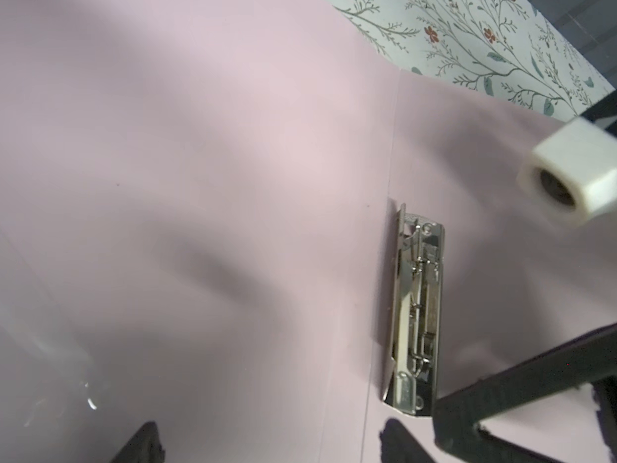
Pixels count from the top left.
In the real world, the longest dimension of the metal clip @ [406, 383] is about ten centimetres.
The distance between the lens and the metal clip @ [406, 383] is sixteen centimetres.
